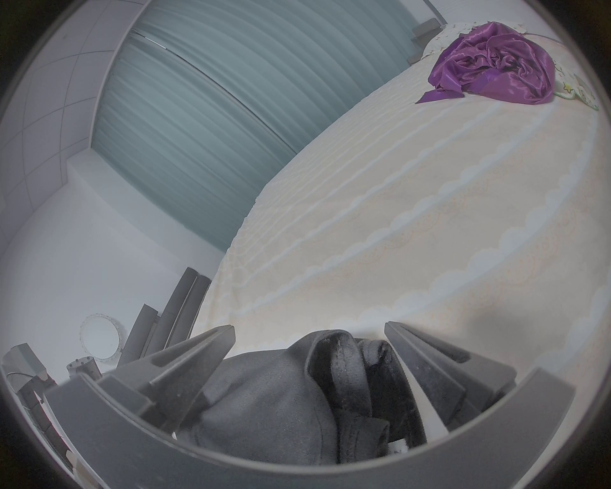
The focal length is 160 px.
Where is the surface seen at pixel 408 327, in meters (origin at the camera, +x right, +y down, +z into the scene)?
(0.060, 0.048, 0.080)

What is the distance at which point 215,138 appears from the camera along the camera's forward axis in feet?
4.105

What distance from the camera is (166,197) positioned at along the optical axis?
5.260 feet

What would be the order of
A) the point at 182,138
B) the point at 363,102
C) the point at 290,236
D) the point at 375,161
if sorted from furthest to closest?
the point at 182,138, the point at 363,102, the point at 290,236, the point at 375,161

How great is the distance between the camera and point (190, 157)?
1341 mm

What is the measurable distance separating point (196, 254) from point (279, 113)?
1.837 meters

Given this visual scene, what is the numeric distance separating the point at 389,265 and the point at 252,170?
1653 mm

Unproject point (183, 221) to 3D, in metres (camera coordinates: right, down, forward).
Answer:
(-1.583, -0.306, 1.842)

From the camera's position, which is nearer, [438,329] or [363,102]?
[438,329]

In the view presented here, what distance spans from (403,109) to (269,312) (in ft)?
1.678

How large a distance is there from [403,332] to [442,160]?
0.614 ft

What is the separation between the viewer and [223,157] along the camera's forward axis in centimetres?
138.6

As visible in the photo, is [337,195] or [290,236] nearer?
[337,195]

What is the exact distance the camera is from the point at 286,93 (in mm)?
1028

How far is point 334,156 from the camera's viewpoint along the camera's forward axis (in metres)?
0.419

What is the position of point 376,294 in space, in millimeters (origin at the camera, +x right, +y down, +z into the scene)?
(57, 40, 123)

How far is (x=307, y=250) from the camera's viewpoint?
0.237 meters

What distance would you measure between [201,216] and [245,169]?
0.869 metres

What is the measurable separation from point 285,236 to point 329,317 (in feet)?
0.670

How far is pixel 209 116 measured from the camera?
3.636 ft

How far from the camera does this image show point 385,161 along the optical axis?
8.75 inches

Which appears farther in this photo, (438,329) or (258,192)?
(258,192)

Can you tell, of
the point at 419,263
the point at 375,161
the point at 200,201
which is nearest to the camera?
the point at 419,263
